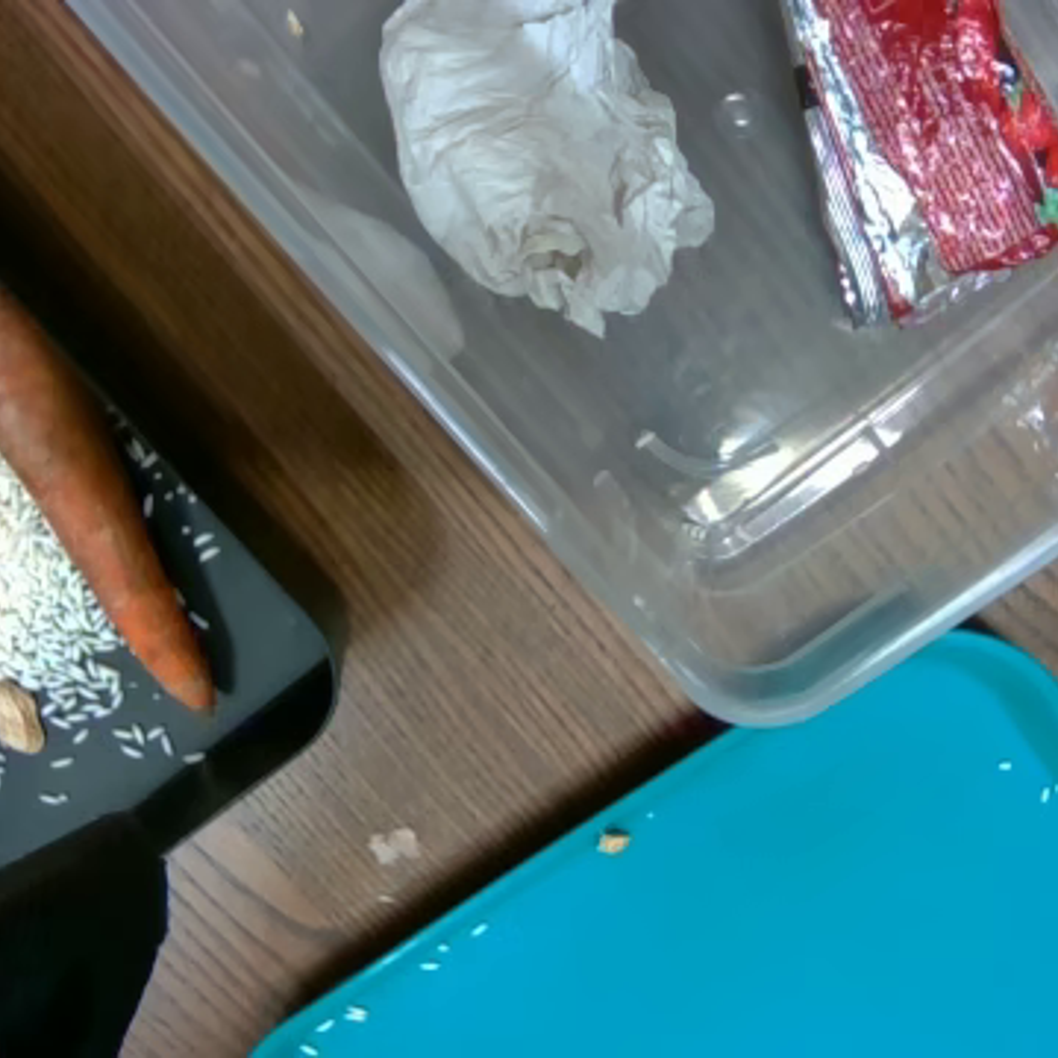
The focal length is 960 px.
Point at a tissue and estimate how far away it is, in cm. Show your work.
Location: (553, 192)
Edges: (418, 212), (657, 92)
Size in the image = sqrt((657 - 418)**2 + (212 - 92)**2) = 267 px
Physical size ~ 6.2 cm
Depth = focal length * physical size / size in the image = 960 * 6.2 / 267 = 22.3 cm
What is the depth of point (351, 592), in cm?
28.1
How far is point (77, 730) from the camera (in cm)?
28.7
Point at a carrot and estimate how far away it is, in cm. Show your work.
Location: (19, 383)
Edges: (49, 522), (122, 473)
Size in the image = sqrt((122 - 49)**2 + (522 - 473)**2) = 88 px
Physical size ~ 2.2 cm
Depth = focal length * physical size / size in the image = 960 * 2.2 / 88 = 24.0 cm
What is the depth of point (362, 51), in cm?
24.3
